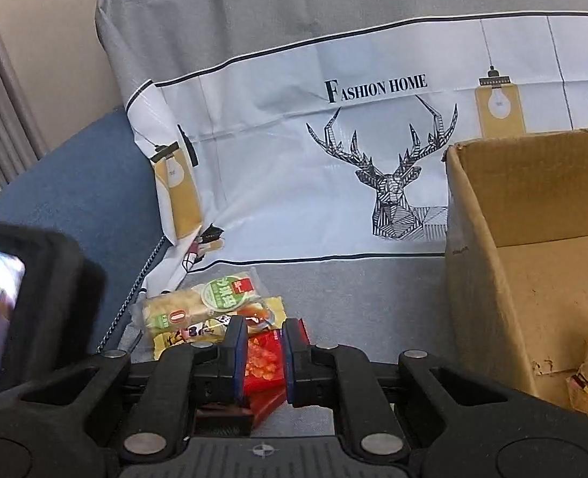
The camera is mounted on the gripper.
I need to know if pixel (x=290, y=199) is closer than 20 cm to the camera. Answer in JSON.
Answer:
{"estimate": false}
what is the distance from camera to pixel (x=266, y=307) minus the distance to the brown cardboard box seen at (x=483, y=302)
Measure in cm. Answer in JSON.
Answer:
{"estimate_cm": 15.1}
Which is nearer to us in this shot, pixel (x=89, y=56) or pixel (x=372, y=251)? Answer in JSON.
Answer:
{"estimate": "pixel (x=372, y=251)"}
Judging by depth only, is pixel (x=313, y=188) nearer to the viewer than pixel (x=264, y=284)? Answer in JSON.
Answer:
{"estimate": false}
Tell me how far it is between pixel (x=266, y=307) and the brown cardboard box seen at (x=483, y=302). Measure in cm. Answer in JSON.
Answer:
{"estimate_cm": 19.4}
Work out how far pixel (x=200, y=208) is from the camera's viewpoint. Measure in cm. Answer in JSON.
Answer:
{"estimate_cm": 49.5}
